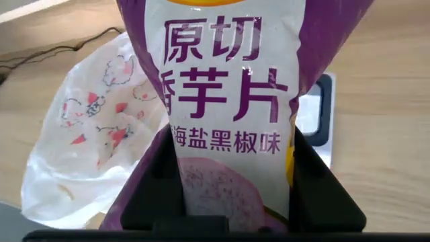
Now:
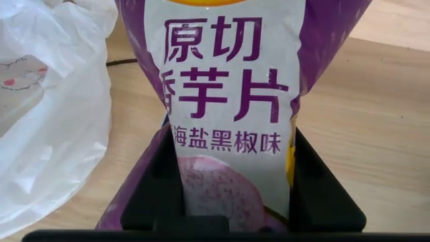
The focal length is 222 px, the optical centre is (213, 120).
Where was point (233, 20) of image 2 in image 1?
moved
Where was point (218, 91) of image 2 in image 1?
moved
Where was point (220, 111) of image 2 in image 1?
moved
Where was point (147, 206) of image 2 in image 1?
on the gripper
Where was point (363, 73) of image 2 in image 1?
out of view
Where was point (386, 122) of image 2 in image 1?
out of view
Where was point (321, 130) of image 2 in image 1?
[418, 70]
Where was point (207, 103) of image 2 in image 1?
moved
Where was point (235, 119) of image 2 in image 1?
moved
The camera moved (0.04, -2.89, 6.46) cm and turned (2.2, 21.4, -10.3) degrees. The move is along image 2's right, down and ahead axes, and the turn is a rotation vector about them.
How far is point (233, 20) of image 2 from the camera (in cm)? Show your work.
In image 1: it moved, so can't triangulate
Depth ≈ 6.8 cm
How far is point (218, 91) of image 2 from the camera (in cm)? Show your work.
In image 1: it moved, so can't triangulate
Depth ≈ 6.8 cm
